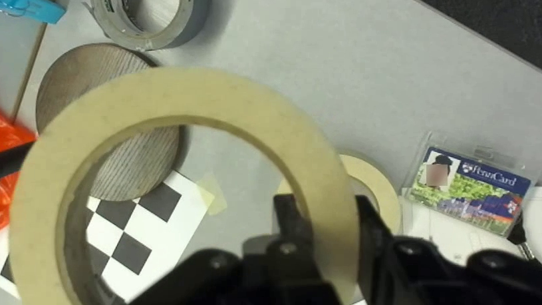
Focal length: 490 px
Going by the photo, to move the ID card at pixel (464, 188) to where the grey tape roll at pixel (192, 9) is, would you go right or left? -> Left
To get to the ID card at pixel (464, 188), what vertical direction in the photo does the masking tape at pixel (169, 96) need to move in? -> Down
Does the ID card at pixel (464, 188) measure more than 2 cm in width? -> Yes
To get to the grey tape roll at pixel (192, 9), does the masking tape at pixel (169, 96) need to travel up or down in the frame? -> Up
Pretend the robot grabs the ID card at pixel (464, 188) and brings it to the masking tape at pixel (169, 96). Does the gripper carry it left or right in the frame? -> Left
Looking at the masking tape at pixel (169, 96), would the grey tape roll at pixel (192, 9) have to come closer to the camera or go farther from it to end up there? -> Closer
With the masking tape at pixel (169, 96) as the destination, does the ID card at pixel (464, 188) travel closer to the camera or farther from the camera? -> Closer
